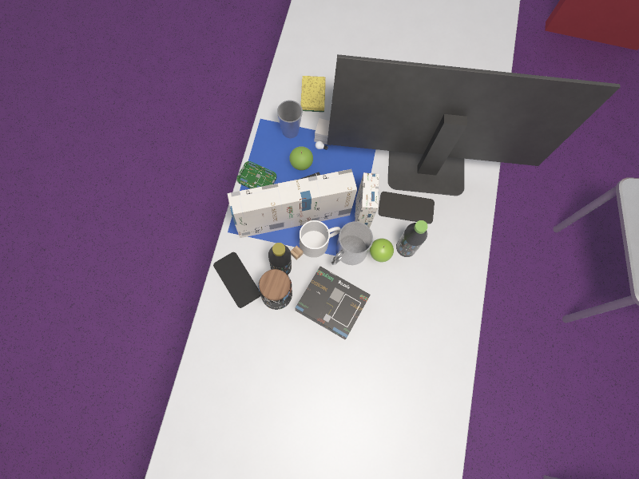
What distance separates the block @ [322, 131] from the spot at [249, 89] (m)? Round it. Answer: 1.0 m.
For this image, determine the depth of the cup @ [290, 114]. Answer in m. Round it. Answer: 1.4 m.
What depth does the camera see the block @ [322, 131] at (m)? Round it. Answer: 1.4 m.
Which is the more distant of the spot at [425, 199] and the spot at [386, 10]? Answer: The spot at [386, 10].
Give an estimate of the distance between the phone @ [236, 279] and the cup @ [290, 114]. Answer in m. Round it. Answer: 0.5 m.
Can you estimate how far the spot at [554, 275] is from the sponge @ [313, 93] (m)? Round it. Answer: 1.3 m.
the spot at [249, 89] vs the phone @ [236, 279], which is further away Answer: The spot at [249, 89].
Is the sponge @ [313, 93] further away from the camera than the spot at [177, 94]? Answer: Nope.
